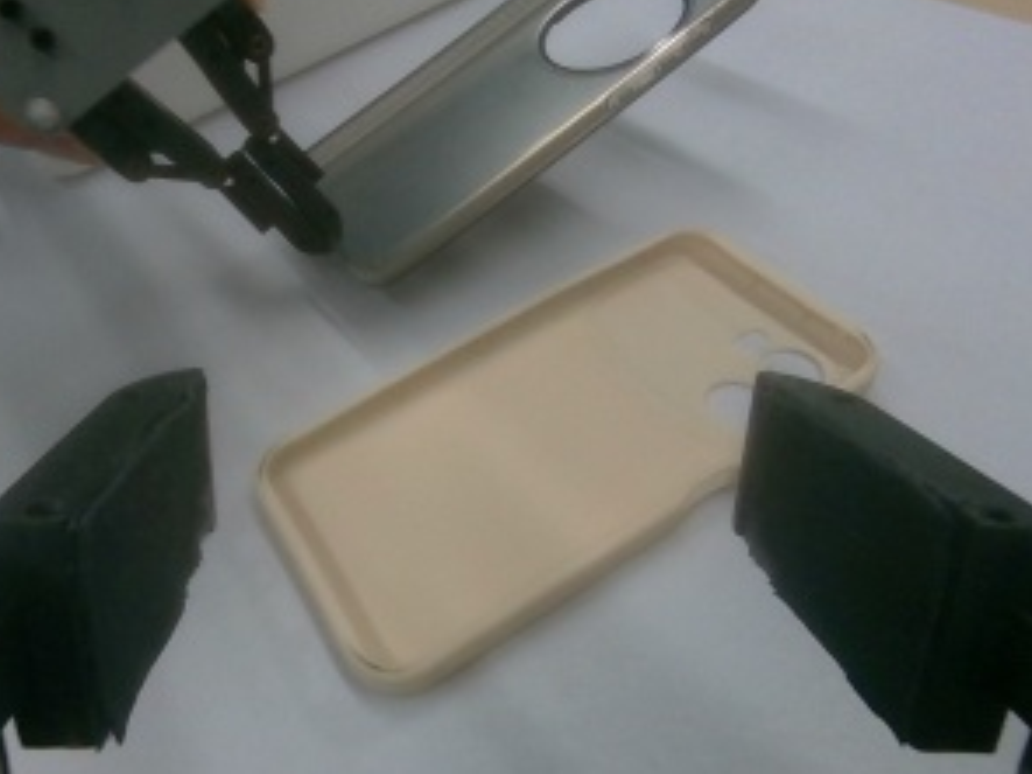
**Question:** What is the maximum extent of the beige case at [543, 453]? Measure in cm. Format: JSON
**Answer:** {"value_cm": 17.1}

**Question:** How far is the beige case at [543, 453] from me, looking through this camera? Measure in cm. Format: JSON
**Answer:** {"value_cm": 21.6}

